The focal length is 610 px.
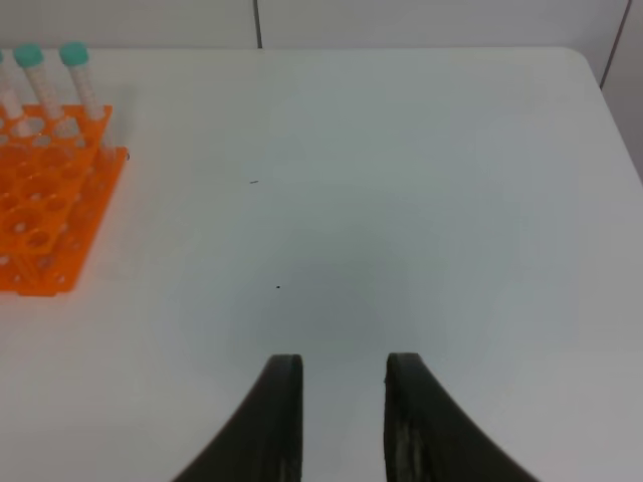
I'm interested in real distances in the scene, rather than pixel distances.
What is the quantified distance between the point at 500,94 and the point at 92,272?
0.44 metres

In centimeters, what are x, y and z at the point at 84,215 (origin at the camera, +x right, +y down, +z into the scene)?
(-19.4, -2.1, 50.2)

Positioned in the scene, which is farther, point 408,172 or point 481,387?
point 408,172

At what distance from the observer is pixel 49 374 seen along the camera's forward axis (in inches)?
16.77

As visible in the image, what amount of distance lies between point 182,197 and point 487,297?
273 millimetres

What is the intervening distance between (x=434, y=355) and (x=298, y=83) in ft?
1.15

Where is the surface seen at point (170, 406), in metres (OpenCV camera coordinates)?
(-0.102, 0.109, 0.409)

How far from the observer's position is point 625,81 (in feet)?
2.38

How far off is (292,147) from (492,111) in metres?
0.21

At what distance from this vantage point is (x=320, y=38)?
0.70 meters

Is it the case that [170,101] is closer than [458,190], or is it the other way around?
[458,190]

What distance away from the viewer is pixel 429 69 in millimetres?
673

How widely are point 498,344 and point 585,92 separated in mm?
340

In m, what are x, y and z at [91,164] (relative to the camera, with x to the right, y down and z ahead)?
(-0.194, -0.065, 0.516)

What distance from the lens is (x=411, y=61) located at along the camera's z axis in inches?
26.90

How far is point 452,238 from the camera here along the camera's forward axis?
508mm

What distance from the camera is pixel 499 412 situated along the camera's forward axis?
0.41 m

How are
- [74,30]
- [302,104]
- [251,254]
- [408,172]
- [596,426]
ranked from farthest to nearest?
[74,30] → [302,104] → [408,172] → [251,254] → [596,426]

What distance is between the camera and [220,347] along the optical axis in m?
0.44

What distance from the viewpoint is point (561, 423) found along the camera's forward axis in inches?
4.19

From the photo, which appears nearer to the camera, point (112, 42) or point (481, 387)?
point (481, 387)

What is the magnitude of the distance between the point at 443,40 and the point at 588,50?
0.17m

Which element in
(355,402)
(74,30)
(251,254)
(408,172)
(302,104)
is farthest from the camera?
(74,30)
